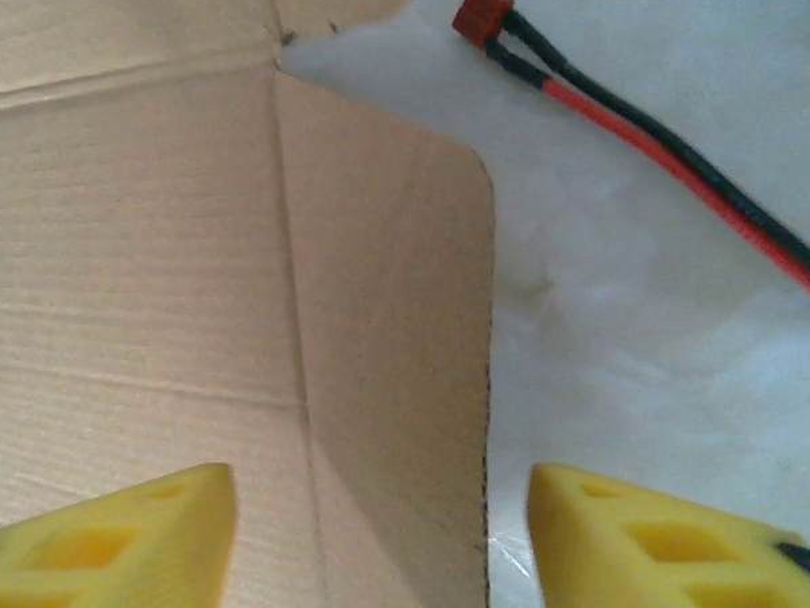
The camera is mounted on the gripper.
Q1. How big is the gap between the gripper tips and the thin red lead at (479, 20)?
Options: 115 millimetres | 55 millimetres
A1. 115 millimetres

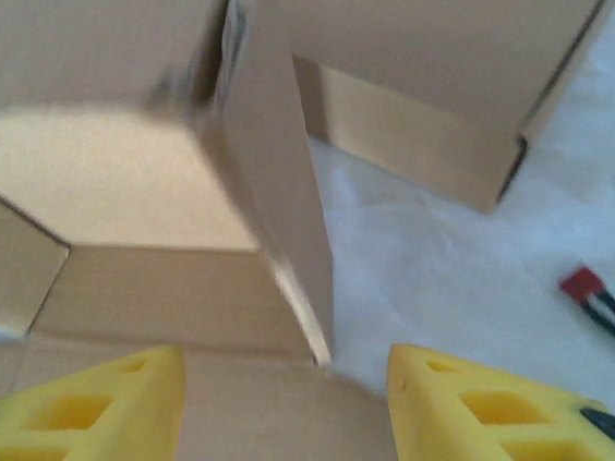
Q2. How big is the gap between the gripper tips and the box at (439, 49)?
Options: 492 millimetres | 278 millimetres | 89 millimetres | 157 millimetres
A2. 157 millimetres

